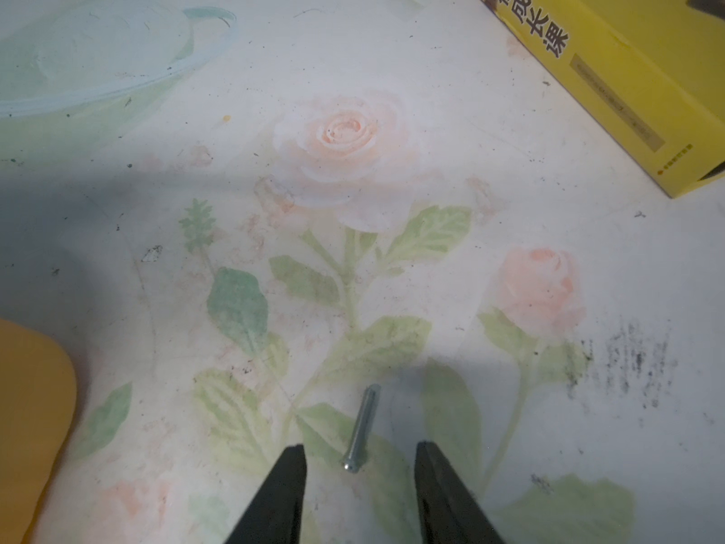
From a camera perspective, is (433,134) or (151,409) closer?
(151,409)

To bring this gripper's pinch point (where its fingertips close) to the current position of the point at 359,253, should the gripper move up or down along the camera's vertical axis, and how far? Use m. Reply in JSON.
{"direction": "up", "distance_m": 0.063}

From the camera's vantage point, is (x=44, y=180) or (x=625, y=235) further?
(x=44, y=180)

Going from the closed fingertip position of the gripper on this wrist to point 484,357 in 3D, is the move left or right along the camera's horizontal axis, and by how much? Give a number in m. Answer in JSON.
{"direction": "right", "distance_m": 0.063}

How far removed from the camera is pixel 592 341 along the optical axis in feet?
0.505

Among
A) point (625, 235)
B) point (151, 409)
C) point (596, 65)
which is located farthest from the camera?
point (596, 65)

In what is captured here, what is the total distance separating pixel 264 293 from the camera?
170 mm

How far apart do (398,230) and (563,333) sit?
0.099 meters

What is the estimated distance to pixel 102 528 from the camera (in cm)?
12.9

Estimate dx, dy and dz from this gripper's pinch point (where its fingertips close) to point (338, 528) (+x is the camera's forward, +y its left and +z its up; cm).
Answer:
(3.3, 0.8, -4.8)

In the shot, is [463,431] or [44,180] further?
[44,180]

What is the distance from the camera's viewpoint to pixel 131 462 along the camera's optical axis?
13.9 cm

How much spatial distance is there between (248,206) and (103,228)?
0.096 m

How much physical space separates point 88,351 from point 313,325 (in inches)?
4.90

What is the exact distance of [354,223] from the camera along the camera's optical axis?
186 mm

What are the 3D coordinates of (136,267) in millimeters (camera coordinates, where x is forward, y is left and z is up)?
(180, 137, 2)

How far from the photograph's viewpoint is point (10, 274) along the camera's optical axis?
0.182 metres

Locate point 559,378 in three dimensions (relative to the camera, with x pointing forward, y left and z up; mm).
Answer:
(148, -94, -47)

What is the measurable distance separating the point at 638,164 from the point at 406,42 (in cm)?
18.1

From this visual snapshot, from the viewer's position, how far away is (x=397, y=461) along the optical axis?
13.6 centimetres

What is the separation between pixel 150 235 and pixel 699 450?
300 millimetres

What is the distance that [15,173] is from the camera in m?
0.216

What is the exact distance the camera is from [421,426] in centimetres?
14.1

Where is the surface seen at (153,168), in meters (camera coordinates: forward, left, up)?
(0.210, 0.147, 0.067)

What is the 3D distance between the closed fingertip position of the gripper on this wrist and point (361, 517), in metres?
0.056

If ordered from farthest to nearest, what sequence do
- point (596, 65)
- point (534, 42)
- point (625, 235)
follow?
point (534, 42) > point (596, 65) > point (625, 235)

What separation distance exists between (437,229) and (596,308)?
88mm
